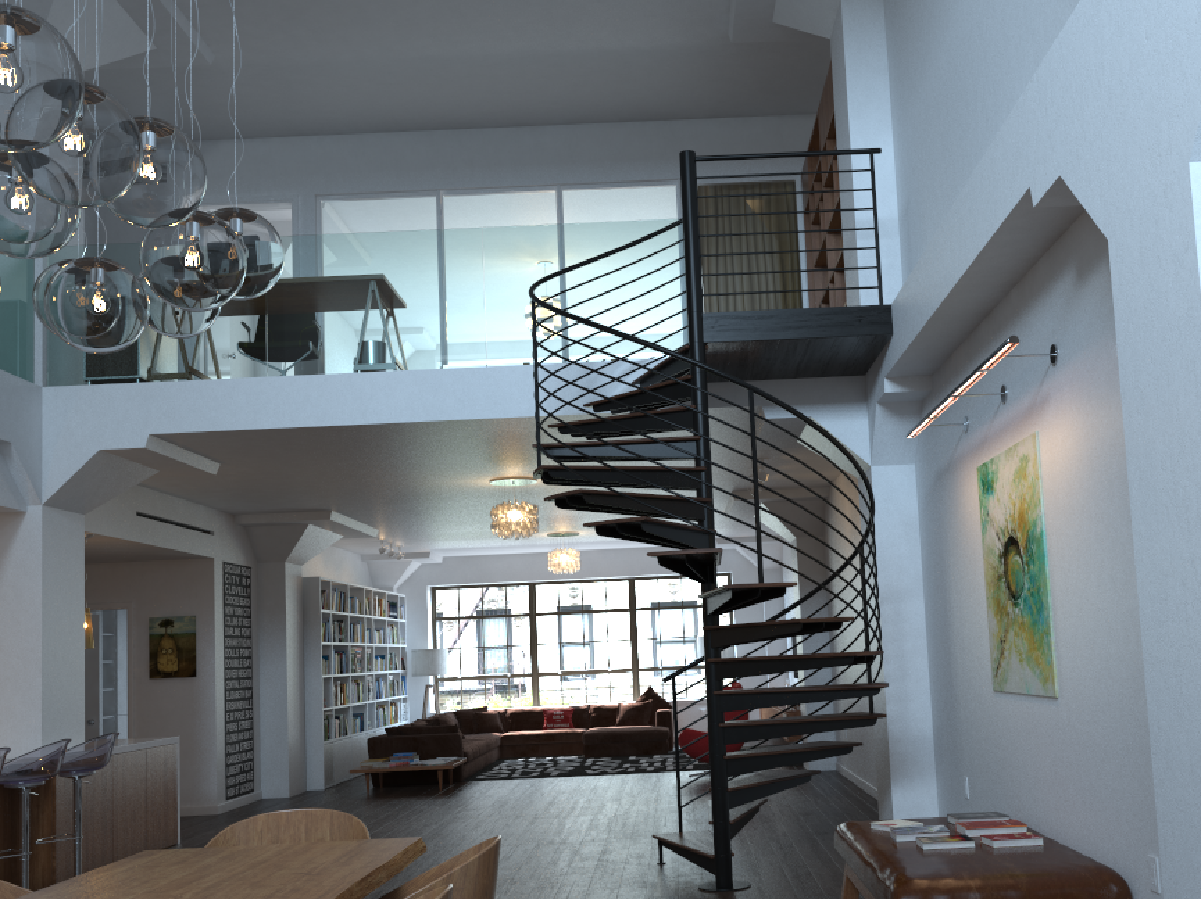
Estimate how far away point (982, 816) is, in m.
5.948
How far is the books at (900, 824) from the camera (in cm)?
592.4
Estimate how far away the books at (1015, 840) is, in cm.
532.2
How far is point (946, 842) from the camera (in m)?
5.328
